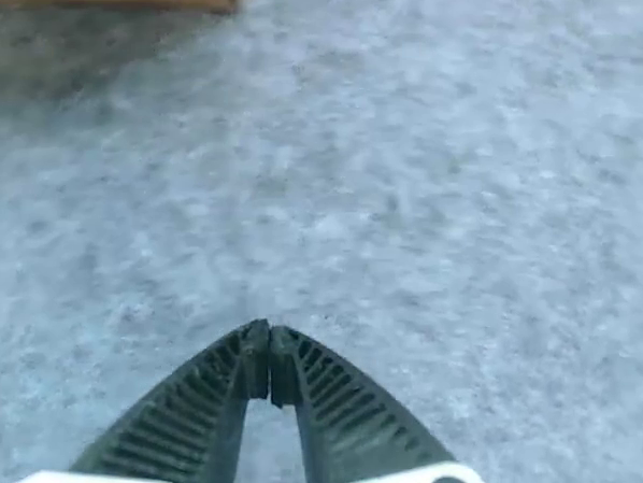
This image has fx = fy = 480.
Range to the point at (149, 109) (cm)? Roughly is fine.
16 centimetres.
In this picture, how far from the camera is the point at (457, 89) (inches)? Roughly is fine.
6 inches.
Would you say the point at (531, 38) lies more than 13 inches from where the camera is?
No.
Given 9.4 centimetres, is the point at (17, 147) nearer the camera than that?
No.
